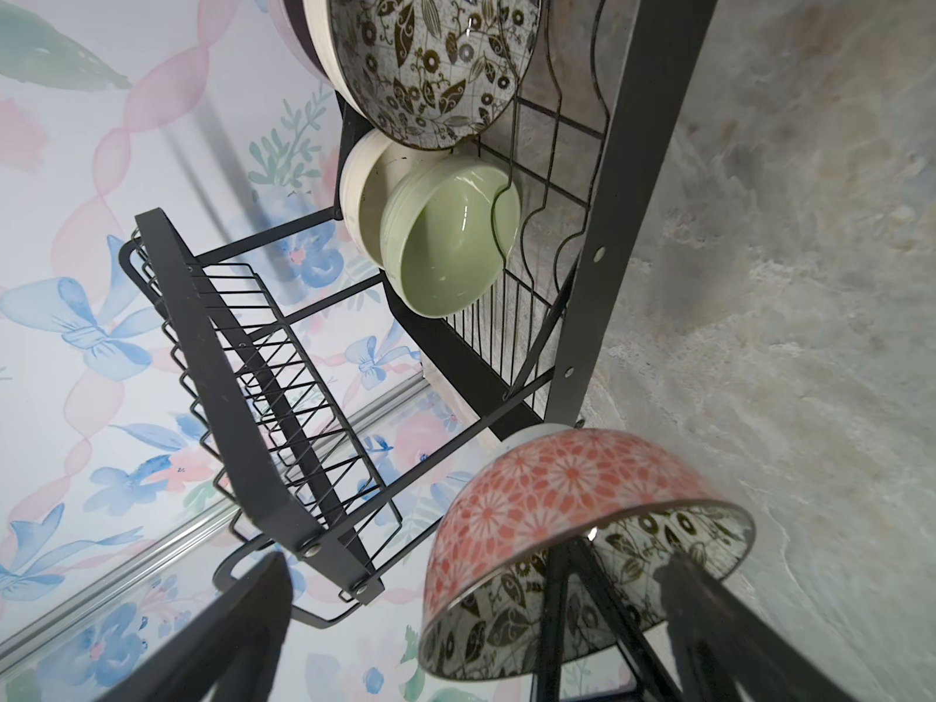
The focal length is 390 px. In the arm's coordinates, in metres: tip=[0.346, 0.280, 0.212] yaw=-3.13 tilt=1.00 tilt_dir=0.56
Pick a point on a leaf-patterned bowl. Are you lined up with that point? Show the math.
Leaf-patterned bowl: at (433, 59)
Where the gripper would land, going straight down: (557, 510)
Gap right in the image ≈ -0.237 m
Gap up in the image ≈ 0.014 m
Image right, in the arm's axes = (cos(yaw), sin(yaw)) = (cos(-3.13), sin(-3.13)) = (-1.000, -0.012)
Image up, in the arm's axes = (-sin(yaw), cos(yaw)) = (0.012, -1.000)
Move = gap right × image right + gap up × image up = -0.237 × (-1.000, -0.012) + 0.014 × (0.012, -1.000) = (0.237, -0.011) m
New position = tip + move = (0.346, 0.280) + (0.237, -0.011) = (0.583, 0.269) m
Length of the move = √(0.237² + (-0.011)²) = 0.237 m
Lined up (within 0.02 m)? 0.237 ≥ 0.02, so no
